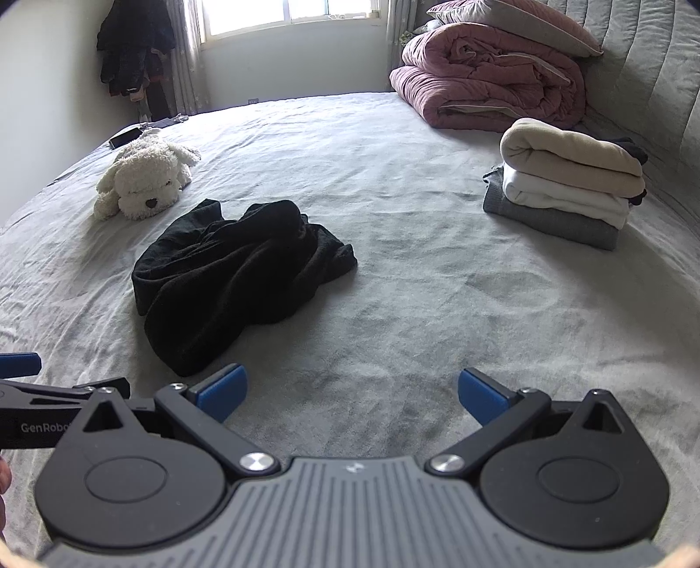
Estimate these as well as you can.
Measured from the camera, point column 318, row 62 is 77 inches away.
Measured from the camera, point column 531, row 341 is 9 inches away.
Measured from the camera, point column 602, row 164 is 11 inches away.
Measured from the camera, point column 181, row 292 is 9 inches away.
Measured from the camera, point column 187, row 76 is 72 inches away.
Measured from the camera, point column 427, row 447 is 7 inches away.
